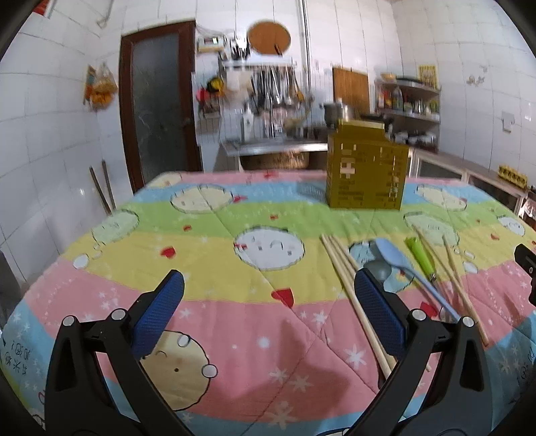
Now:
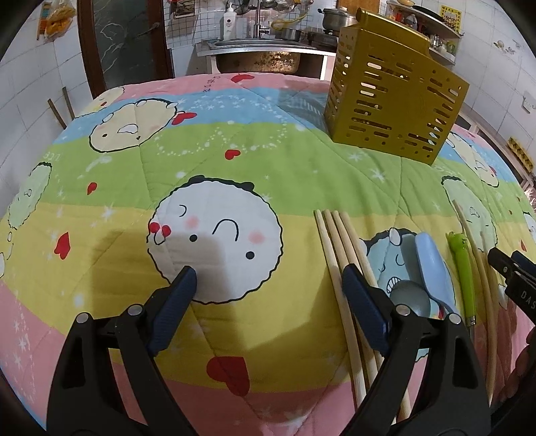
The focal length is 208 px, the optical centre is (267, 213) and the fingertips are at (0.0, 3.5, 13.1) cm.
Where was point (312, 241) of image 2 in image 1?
[319, 247]
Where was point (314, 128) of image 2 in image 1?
[318, 203]
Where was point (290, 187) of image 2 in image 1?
[306, 229]
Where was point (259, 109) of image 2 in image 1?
[285, 194]
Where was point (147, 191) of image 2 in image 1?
[227, 231]
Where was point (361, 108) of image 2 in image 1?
[342, 185]
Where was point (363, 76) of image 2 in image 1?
[340, 167]
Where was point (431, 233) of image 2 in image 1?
[391, 240]
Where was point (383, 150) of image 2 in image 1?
[362, 207]
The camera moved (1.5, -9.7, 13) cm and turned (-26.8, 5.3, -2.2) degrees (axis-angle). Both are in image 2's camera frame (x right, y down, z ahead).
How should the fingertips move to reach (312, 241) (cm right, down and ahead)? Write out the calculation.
Same point in image 1: (319, 247)
Lens distortion: small
Without the rotation = (319, 247) rotated by (26.8, -5.3, 2.2) degrees = (301, 149)
Disparity in y = 149 - 241 = -92 px
Pixels from centre = 149 - 213 = -64 px
Depth = (focal length · move down - pixels from centre · move ahead) / disparity = (208 · (-9.7) - (-64) · 13) / (-92) = (-2017.6 - (-832)) / (-92) = -1185.6 / (-92) = 12.9 cm
Right of the camera = (x - centre x) · depth / focal length = (312 - 267) · 12.9 / 208 = 2.8 cm
Down from the camera = (y - centre y) · depth / focal length = (241 - 213) · 12.9 / 208 = 1.7 cm
From the fingertips = (right, down, depth) - fingertips = (2.8, 1.7, 12.9) - (0.0, 3.5, 13.1) = (2.8, -1.8, -0.2) cm
Between the fingers? maybe
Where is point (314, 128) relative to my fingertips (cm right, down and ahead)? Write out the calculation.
Same point in image 1: (318, 203)
Lens distortion: too large to triangulate
Depth by eye ≈ 21.4 cm
Right of the camera ≈ 5.2 cm
Down from the camera ≈ -9.4 cm
From the fingertips = (right, down, depth) - fingertips = (5.2, -9.4, 21.4) - (0.0, 3.5, 13.1) = (5.2, -12.9, 8.3) cm
Between the fingers? no
